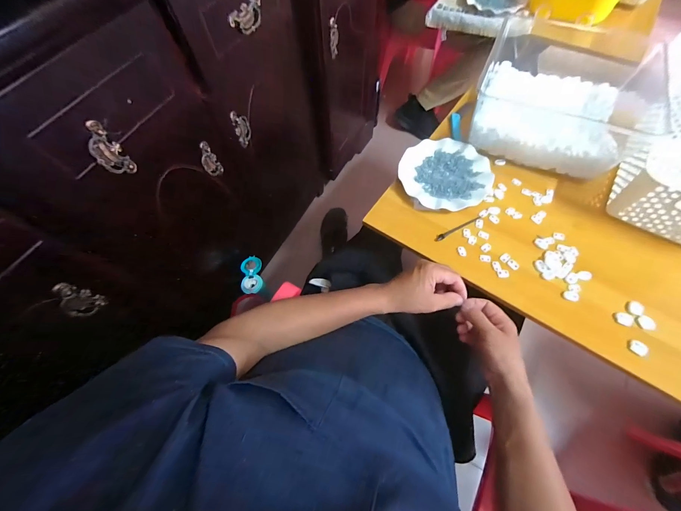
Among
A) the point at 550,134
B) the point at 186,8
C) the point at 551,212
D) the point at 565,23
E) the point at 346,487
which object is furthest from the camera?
the point at 565,23

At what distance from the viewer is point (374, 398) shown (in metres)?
0.319

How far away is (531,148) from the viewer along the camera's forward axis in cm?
55.8

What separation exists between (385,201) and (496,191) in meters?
0.225

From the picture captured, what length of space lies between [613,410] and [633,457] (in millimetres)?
107

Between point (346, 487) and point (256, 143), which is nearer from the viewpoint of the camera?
point (346, 487)

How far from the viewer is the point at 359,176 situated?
1266mm

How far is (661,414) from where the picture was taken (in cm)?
73.4

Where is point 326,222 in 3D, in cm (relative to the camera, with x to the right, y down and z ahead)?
(-5.4, -12.7, 110.9)

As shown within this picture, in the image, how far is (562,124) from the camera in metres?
0.651

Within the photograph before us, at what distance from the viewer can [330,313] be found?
1.406 ft

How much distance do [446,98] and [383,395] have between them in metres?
1.253

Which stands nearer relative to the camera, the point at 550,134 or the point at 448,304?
the point at 448,304

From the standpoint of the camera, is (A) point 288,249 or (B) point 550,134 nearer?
(B) point 550,134

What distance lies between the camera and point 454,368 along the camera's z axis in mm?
508

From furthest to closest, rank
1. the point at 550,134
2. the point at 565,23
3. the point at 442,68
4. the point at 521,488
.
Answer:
the point at 442,68
the point at 565,23
the point at 550,134
the point at 521,488

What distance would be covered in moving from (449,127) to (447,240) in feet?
1.027

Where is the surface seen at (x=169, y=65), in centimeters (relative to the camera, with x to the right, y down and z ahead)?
(-27.9, -31.0, 47.0)

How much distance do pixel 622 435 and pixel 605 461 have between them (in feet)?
0.278

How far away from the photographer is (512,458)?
1.180 feet

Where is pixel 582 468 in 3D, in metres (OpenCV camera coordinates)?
(0.671, 0.591, 0.797)

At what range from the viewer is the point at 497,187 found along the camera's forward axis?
0.586 m

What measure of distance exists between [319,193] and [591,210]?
2.724 ft
